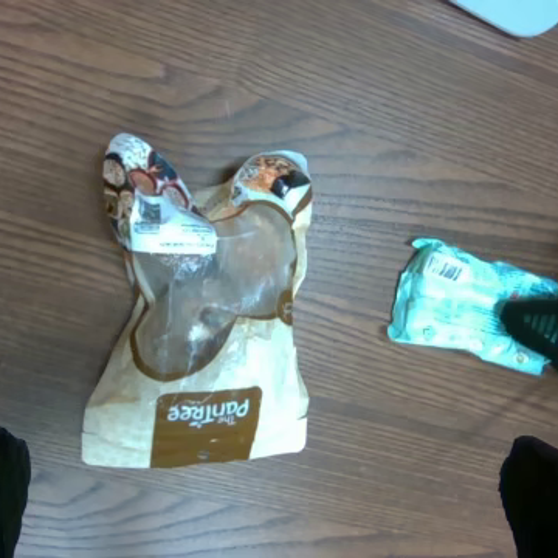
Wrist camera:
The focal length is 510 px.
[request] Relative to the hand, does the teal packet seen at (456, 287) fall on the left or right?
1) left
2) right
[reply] 2
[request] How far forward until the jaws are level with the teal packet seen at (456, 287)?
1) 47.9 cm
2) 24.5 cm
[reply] 2
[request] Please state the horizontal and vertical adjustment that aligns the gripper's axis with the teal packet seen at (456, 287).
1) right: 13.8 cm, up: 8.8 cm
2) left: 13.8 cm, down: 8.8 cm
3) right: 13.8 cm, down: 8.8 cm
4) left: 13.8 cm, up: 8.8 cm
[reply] 3
